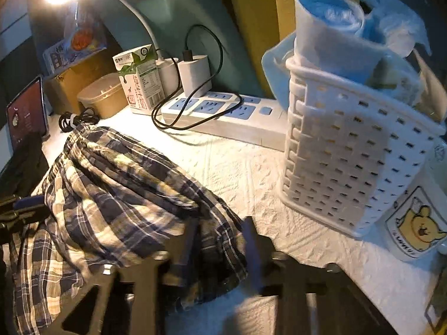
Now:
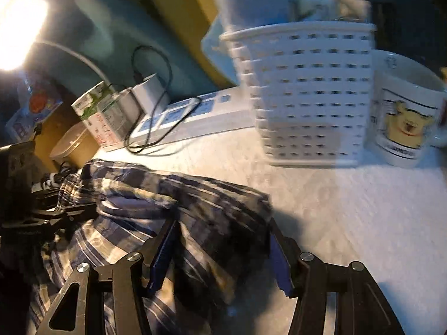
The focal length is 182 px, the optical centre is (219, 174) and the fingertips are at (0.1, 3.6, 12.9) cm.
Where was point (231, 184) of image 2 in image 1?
[235, 216]
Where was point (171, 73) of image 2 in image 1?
[222, 63]
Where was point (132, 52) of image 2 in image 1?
[189, 27]
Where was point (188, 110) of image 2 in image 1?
[225, 107]
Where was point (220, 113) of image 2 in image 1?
[255, 125]
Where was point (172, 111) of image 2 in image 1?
[209, 101]
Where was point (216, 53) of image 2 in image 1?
[275, 68]
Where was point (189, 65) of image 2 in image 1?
[243, 64]
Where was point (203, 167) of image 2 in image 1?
[218, 174]
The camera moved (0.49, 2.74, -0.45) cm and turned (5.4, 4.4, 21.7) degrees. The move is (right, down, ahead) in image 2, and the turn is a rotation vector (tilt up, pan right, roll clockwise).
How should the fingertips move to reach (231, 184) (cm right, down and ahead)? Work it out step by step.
Same point in image 1: (235, 216)
Lens distortion: small
With the camera's turn undone = (235, 216) rotated by (-5.4, -4.4, -21.7) degrees = (239, 227)
Shift in y = 227 - 184 = 43 px
Pixels from centre = 227 - 174 = 53 px
Depth = (focal length * move down - pixels from centre * move ahead) / shift = (182 * 2.74 - 53 * (-0.45)) / 43 = (498.68 - (-23.85)) / 43 = 522.53 / 43 = 12.2 cm
Right of the camera = (x - centre x) * depth / focal length = (231 - 219) * 12.2 / 182 = 0.8 cm
Down from the camera = (y - centre y) * depth / focal length = (184 - 174) * 12.2 / 182 = 0.7 cm
From the fingertips = (right, down, depth) - fingertips = (0.8, 0.7, 12.2) - (0.1, 3.6, 12.9) = (0.7, -2.9, -0.7) cm
Between the fingers? no
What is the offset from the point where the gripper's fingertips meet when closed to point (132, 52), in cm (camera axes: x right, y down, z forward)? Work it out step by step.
Same point in image 1: (189, 27)
Lens distortion: too large to triangulate
Depth: about 18.5 cm
Right of the camera: about -11.8 cm
Down from the camera: about -16.5 cm
From the fingertips = (right, down, depth) - fingertips = (-11.8, -16.5, 18.5) - (0.1, 3.6, 12.9) = (-11.9, -20.1, 5.6) cm
Between the fingers? no
